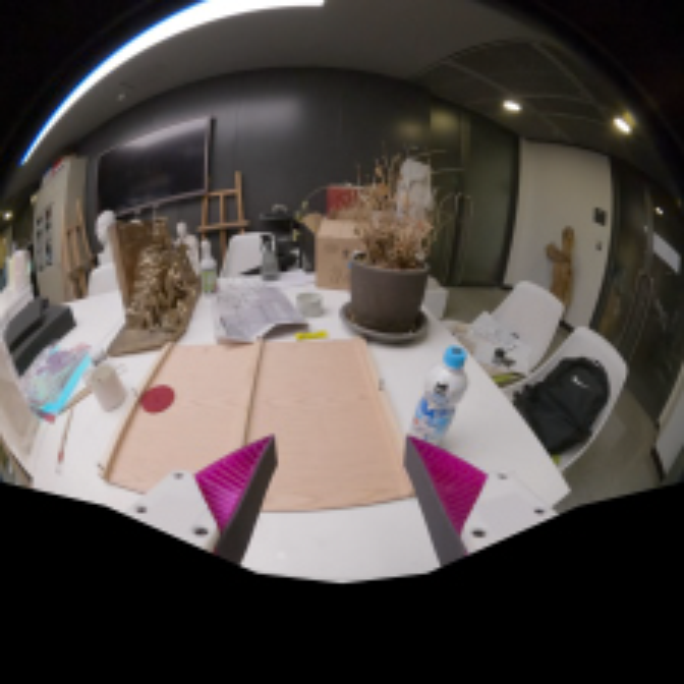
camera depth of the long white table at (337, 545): 27.9 centimetres.
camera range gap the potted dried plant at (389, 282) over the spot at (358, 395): 10.5 centimetres.
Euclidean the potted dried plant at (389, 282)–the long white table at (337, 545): 57.4 centimetres.
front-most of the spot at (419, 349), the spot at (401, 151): The spot at (419, 349).
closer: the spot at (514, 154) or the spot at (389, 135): The spot at (389, 135).
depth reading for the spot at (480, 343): 125.7 centimetres.
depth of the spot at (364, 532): 29.7 centimetres.
